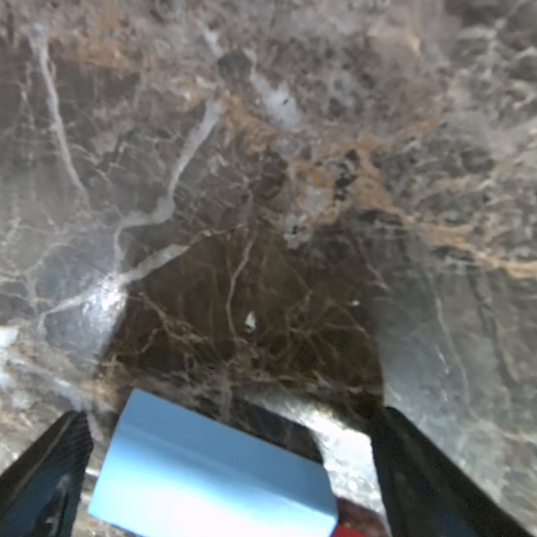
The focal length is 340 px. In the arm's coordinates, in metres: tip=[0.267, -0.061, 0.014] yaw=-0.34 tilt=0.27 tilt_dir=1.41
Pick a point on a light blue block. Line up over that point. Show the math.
Light blue block: pixel (194, 483)
Spot straight below the gripper: (224, 423)
Offset right in the picture ≈ -0.007 m
Offset up in the picture ≈ -0.006 m
Picture right, in the arm's axes = (cos(yaw), sin(yaw)) = (cos(-0.34), sin(-0.34)) = (0.943, -0.333)
Picture up, in the arm's axes = (-sin(yaw), cos(yaw)) = (0.333, 0.943)
Move = offset right × picture right + offset up × picture up = -0.007 × (0.943, -0.333) + (-0.006) × (0.333, 0.943) = (-0.009, -0.003) m
Target = tip + move = (0.267, -0.061) + (-0.009, -0.003) = (0.258, -0.064) m
Length of the move = √((-0.009)² + (-0.003)²) = 0.009 m
Lined up already (within 0.02 m)? 0.009 < 0.02, so yes
